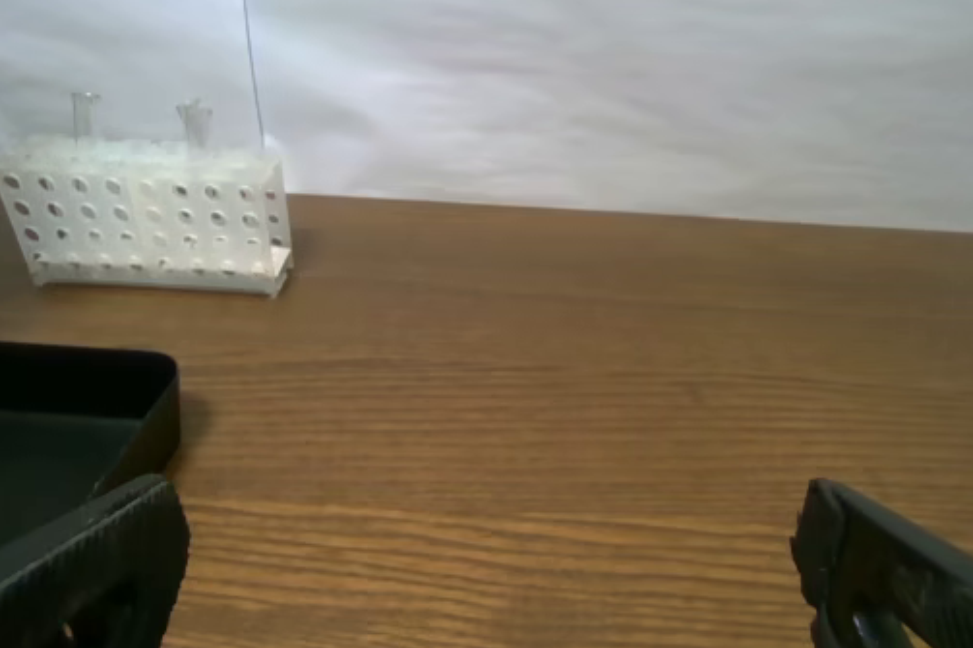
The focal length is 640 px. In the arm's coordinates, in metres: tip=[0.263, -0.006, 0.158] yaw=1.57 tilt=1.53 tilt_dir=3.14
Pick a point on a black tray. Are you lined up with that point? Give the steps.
Black tray: at (16, 424)
Where the gripper would land if lowered straight down: below the image
Offset right in the image ~ -0.249 m
Offset up in the image ~ 0.189 m
Image right, in the arm's axes = (cos(yaw), sin(yaw)) = (cos(1.57), sin(1.57)) = (0.001, 1.000)
Image up, in the arm's axes = (-sin(yaw), cos(yaw)) = (-1.000, 0.001)
Move = offset right * image right + offset up * image up = -0.249 * (0.001, 1.000) + 0.189 * (-1.000, 0.001) = (-0.189, -0.249) m
New position = tip + move = (0.263, -0.006) + (-0.189, -0.249) = (0.074, -0.255) m
Length of the move = sqrt((-0.189)**2 + (-0.249)**2) = 0.313 m
Lined up (within 0.02 m)? 0.313 >= 0.02, so no
